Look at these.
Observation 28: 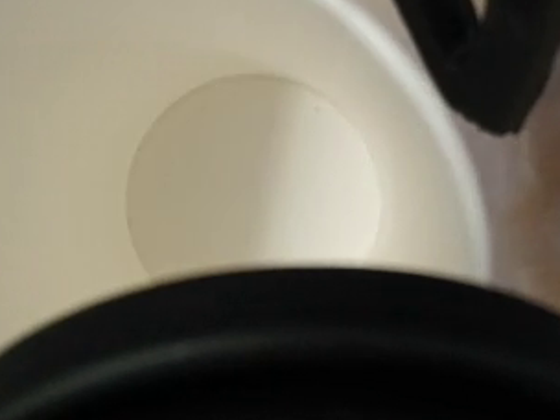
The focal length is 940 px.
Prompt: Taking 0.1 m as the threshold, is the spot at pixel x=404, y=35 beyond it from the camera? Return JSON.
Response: {"value": true}

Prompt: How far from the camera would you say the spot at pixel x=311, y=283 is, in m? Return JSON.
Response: {"value_m": 0.075}

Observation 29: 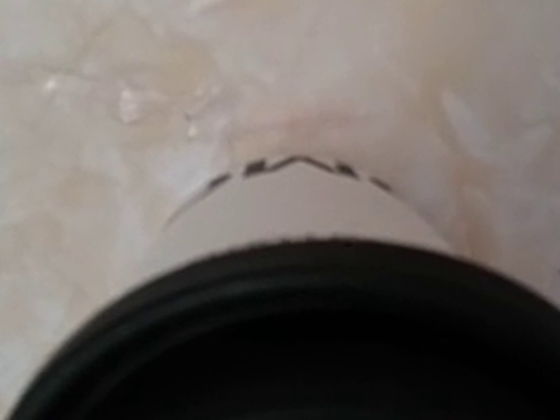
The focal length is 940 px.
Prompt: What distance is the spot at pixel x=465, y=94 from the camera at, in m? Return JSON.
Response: {"value_m": 0.208}

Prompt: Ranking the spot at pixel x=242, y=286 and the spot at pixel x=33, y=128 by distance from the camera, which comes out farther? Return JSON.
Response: {"value": "spot at pixel x=33, y=128"}

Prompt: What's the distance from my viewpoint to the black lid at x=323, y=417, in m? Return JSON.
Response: {"value_m": 0.088}

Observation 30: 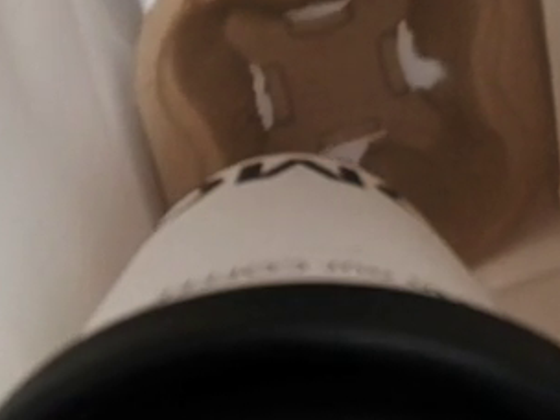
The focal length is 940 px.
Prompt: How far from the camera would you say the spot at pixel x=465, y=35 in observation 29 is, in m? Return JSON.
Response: {"value_m": 0.204}

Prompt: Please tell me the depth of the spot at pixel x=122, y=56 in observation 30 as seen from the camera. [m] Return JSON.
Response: {"value_m": 0.277}

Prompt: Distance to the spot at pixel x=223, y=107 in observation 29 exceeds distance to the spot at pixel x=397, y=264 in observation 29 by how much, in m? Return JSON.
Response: {"value_m": 0.109}

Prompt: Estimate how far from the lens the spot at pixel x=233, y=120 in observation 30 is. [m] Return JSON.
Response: {"value_m": 0.296}

